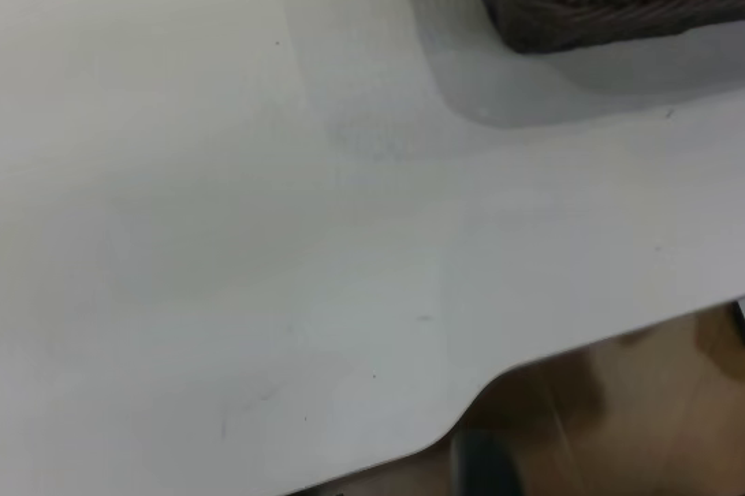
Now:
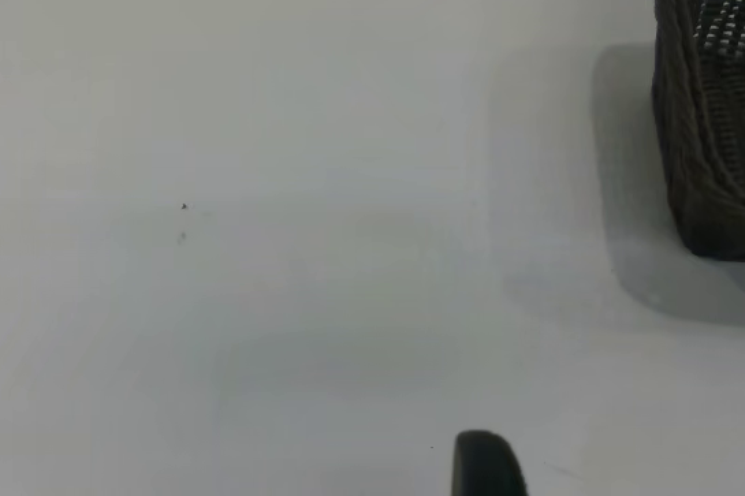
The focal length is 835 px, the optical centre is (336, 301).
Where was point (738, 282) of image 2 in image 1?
[563, 73]
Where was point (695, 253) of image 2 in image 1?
[516, 50]
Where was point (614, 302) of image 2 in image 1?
[444, 125]
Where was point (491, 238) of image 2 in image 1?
[304, 81]
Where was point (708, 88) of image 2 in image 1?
out of view
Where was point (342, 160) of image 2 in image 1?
[115, 21]
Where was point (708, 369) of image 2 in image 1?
[547, 175]
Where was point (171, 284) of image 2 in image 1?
out of view
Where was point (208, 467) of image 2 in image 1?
[58, 410]
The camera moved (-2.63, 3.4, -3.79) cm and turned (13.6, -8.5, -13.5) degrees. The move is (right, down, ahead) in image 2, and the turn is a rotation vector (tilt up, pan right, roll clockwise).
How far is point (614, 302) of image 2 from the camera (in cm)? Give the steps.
Same point in image 1: (444, 125)
Lens distortion: small
Corrected for the turn = (444, 125) rotated by (-13.6, 8.5, 13.5) degrees = (585, 367)
Shift in y = 367 − 302 = 65 px
Pixels from centre = 367 − 301 = 66 px
Depth = (focal length × move down − pixels from centre × move ahead) / shift = (835 × 3.4 − 66 × (-3.79)) / 65 = (2839 − (-250.14)) / 65 = 3089.14 / 65 = 47.5 cm
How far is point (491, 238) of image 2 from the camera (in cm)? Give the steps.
Same point in image 1: (304, 81)
Lens distortion: small
Corrected for the turn = (304, 81) rotated by (-13.6, 8.5, 13.5) degrees = (455, 295)
Shift in y = 295 − 238 = 57 px
Pixels from centre = 295 − 301 = -6 px
Depth = (focal length × move down − pixels from centre × move ahead) / shift = (835 × 3.4 − (-6) × (-3.79)) / 57 = (2839 − 22.74) / 57 = 2816.26 / 57 = 49.4 cm
